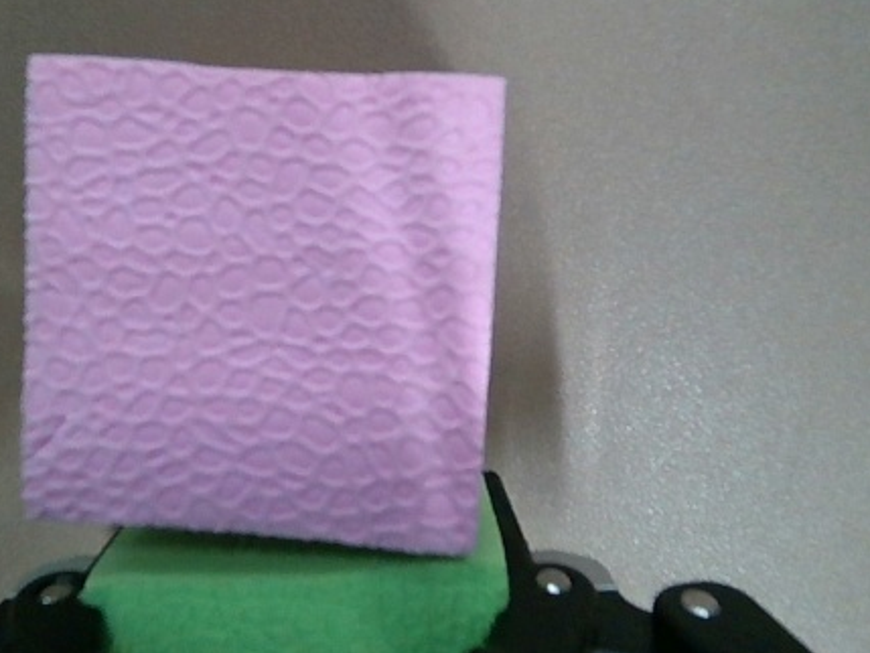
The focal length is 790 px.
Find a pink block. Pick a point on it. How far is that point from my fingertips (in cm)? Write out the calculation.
Where the fingertips would meet: at (328, 503), depth ≈ 16.4 cm
Pink block: at (264, 244), depth ≈ 9.7 cm
Ahead = object depth − fingertip depth = 9.7 − 16.4 = -6.7 cm
Right of the fingertips ≈ -0.3 cm
Down from the fingertips ≈ -5.7 cm
Total distance = √(ahead² + right² + down²) = √((-6.7)² + (-0.3)² + (-5.7)²) = 8.8 cm
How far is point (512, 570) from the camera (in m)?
0.12
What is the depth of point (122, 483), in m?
0.10
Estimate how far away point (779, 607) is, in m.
0.16
